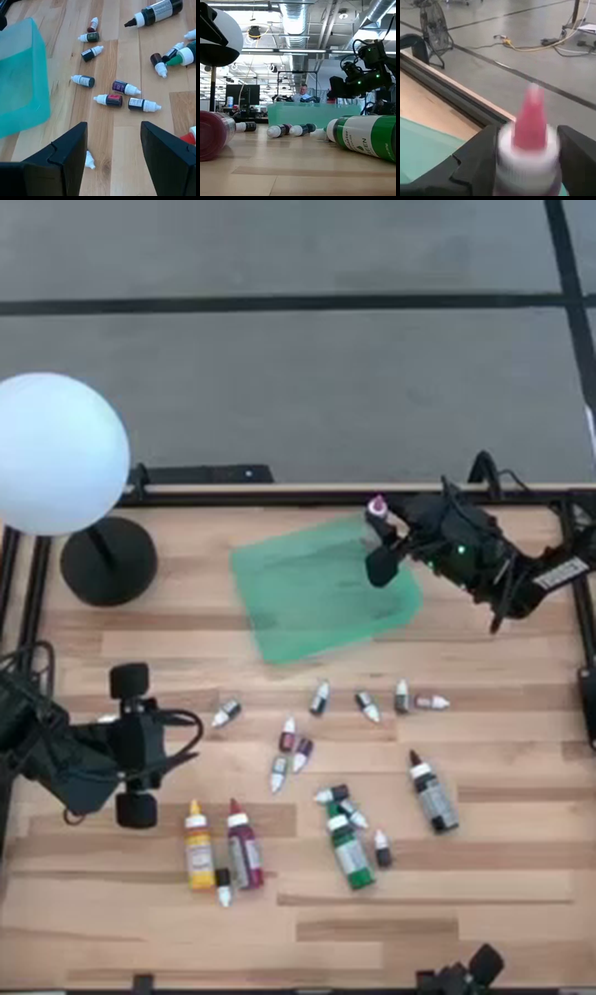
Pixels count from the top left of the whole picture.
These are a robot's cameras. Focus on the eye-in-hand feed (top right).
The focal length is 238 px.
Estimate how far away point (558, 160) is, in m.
0.095
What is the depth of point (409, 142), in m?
0.215
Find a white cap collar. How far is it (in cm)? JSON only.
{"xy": [525, 161], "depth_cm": 8.7}
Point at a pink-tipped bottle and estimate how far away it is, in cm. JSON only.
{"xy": [527, 142], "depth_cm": 9.0}
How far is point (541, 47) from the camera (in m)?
2.791
